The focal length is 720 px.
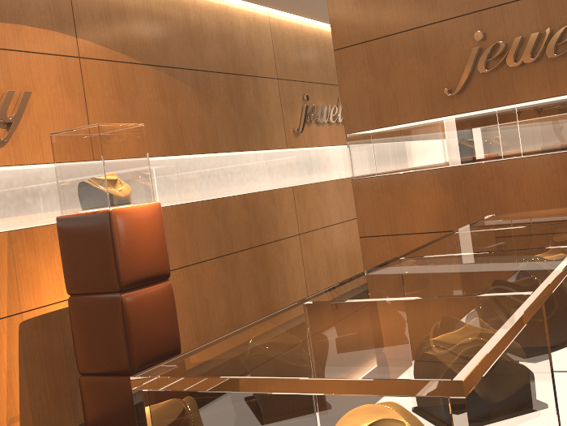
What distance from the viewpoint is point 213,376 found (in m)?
1.19

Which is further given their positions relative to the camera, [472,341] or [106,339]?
[106,339]

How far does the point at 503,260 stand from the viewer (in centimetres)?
196

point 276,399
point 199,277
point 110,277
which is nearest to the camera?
point 276,399

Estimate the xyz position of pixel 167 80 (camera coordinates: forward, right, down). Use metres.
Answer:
(6.01, -0.97, -1.10)

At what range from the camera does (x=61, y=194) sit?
4.42m

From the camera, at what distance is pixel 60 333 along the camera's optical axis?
483cm

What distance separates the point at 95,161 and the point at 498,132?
9.76 feet

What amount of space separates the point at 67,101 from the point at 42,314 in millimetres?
1462

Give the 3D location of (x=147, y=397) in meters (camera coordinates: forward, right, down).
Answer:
(1.27, -0.23, 0.32)

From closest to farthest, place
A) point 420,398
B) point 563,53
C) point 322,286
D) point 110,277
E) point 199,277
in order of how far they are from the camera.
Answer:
point 420,398 < point 110,277 < point 563,53 < point 199,277 < point 322,286

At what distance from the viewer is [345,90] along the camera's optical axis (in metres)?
6.25

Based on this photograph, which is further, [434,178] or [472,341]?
[434,178]

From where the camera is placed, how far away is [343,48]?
6.22 meters

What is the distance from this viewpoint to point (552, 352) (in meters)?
1.50

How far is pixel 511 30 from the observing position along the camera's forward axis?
520 cm

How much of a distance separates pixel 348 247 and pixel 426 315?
7.25 m

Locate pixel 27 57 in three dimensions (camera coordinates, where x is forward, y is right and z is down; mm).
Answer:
(4792, -1690, -1028)

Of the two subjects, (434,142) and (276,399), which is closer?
(276,399)

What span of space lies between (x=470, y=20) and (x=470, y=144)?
37.6 inches

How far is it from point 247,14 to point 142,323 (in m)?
3.93

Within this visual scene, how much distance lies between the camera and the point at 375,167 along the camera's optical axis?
20.2 feet

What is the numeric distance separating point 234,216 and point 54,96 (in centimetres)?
219
